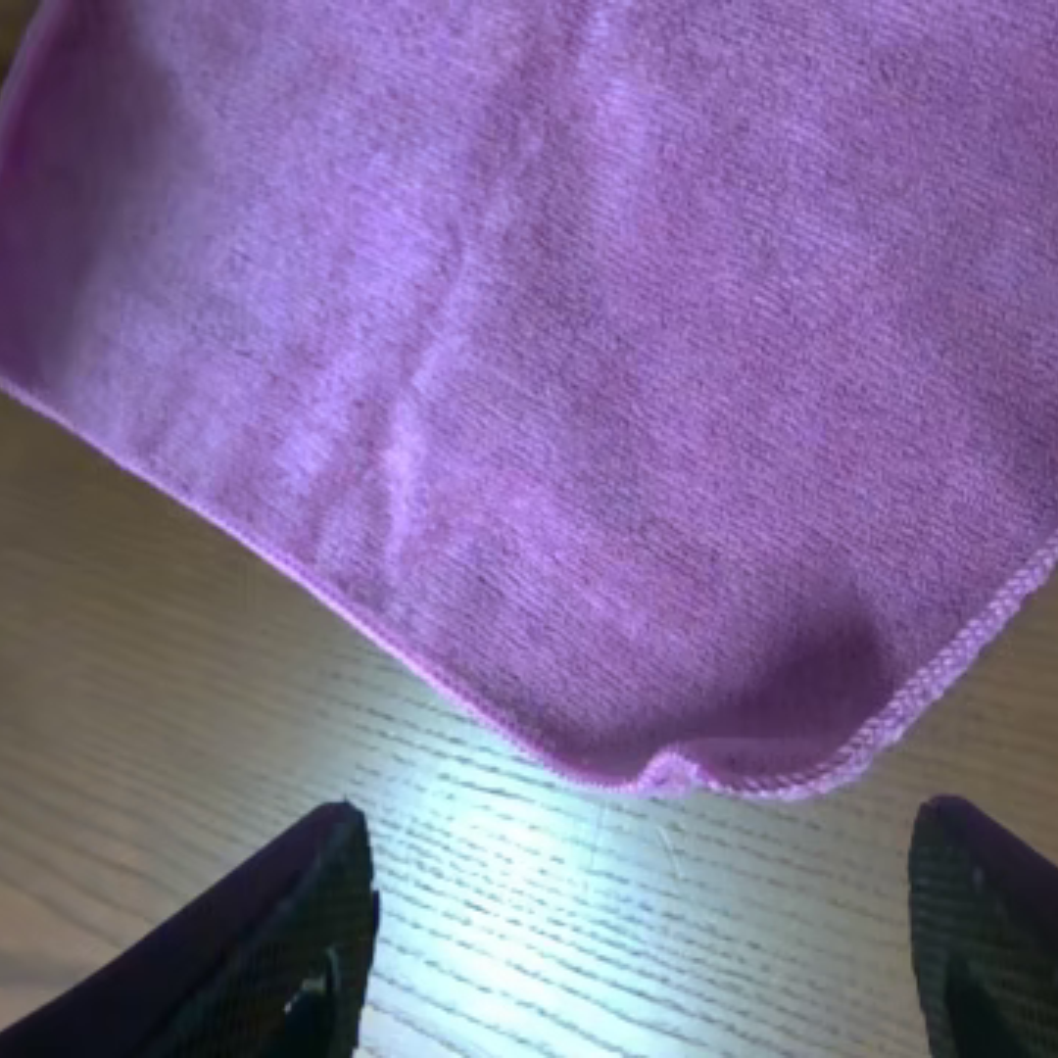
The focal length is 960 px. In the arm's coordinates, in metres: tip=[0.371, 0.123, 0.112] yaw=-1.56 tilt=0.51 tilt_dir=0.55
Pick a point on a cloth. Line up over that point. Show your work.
Cloth: at (642, 321)
Spot straight below the gripper: (778, 687)
Offset right in the picture ≈ -0.032 m
Offset up in the picture ≈ 0.082 m
Picture right, in the arm's axes = (cos(yaw), sin(yaw)) = (cos(-1.56), sin(-1.56)) = (0.011, -1.000)
Picture up, in the arm's axes = (-sin(yaw), cos(yaw)) = (1.000, 0.011)
Move = offset right × picture right + offset up × picture up = -0.032 × (0.011, -1.000) + 0.082 × (1.000, 0.011) = (0.082, 0.033) m
New position = tip + move = (0.371, 0.123) + (0.082, 0.033) = (0.453, 0.156) m
Length of the move = √(0.082² + 0.033²) = 0.088 m
Lined up to begin with (within 0.02 m)? 0.088 ≥ 0.02, so no
